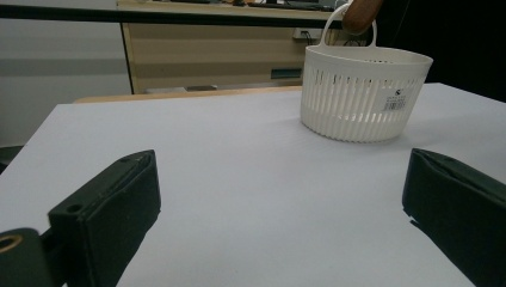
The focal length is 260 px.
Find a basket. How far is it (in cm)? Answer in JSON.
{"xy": [363, 80], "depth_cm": 28.8}
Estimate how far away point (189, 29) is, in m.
1.31
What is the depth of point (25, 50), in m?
1.10
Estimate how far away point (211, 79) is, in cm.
150.3
